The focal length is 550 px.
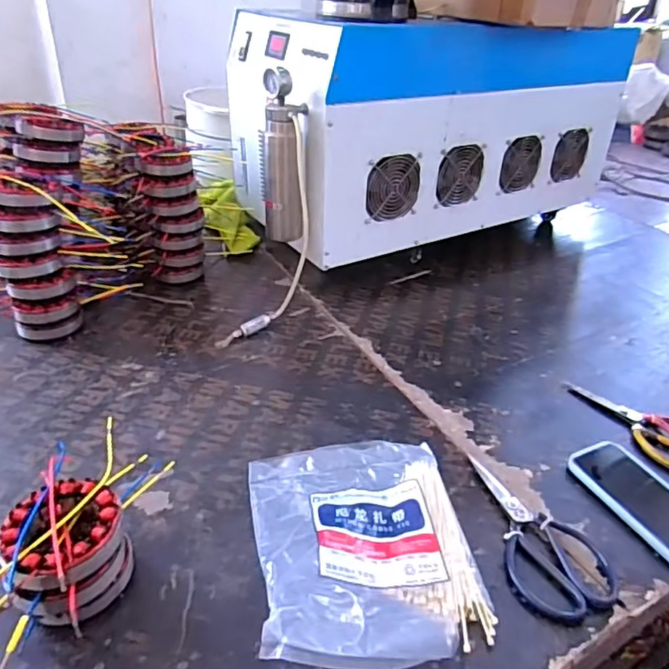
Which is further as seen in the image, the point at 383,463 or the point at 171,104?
the point at 171,104

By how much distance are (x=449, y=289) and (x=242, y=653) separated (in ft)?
2.293

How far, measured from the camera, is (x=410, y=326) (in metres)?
0.886

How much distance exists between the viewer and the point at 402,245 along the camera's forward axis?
1021mm

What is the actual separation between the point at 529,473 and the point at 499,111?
656 mm

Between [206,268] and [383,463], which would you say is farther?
[206,268]

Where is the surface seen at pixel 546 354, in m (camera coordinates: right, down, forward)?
(0.330, 0.030, 0.852)

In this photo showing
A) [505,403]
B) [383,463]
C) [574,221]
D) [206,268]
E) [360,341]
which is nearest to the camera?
[383,463]

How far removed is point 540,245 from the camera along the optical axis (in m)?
1.184

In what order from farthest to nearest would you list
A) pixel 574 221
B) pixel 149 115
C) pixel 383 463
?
pixel 149 115
pixel 574 221
pixel 383 463

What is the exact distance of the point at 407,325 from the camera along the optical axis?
891 mm

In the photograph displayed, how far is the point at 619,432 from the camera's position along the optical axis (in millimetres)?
694

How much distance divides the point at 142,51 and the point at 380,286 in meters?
0.950

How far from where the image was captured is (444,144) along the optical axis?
37.28 inches

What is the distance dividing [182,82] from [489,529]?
140.7 centimetres

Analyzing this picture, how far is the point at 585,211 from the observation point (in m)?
1.341

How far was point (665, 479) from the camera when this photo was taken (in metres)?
0.633

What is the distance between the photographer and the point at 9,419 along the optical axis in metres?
0.682

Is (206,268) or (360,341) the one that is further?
(206,268)

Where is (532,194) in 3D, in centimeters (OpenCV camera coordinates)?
(42.4, -30.0, 115.0)

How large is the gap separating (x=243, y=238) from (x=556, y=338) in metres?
0.597

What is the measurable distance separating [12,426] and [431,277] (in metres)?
0.711

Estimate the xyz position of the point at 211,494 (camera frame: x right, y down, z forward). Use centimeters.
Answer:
(-13.0, 16.8, 60.7)
